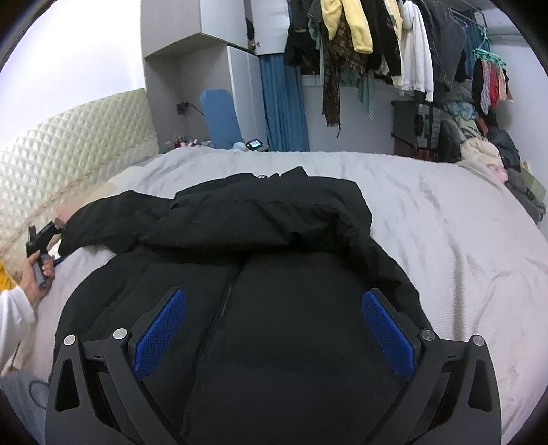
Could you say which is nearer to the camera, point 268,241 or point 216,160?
point 268,241

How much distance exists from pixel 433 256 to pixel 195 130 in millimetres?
1708

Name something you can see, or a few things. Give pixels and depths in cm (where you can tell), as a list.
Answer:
- grey bed cover (445, 223): 37.9 cm
- quilted cream headboard (69, 144)
- puffy black zip-front jacket (274, 274): 28.5 cm

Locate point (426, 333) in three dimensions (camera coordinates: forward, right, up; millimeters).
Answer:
(62, 65, -44)

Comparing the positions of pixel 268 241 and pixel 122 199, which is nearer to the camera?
pixel 268 241

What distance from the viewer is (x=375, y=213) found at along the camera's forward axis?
443 mm

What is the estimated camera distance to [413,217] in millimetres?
415

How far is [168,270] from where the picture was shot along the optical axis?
0.308 m

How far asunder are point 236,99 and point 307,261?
56.14 inches

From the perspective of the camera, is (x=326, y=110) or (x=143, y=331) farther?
(x=326, y=110)

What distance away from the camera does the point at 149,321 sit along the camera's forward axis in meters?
0.076

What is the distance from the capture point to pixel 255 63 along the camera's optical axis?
1519 millimetres

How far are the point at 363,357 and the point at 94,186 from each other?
3.387 feet

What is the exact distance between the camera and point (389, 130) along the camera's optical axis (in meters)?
1.883

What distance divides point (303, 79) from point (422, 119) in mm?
1217

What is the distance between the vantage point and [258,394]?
142mm

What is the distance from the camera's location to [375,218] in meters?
0.427

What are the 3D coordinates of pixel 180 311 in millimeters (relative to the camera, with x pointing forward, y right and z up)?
(103, -51, -46)
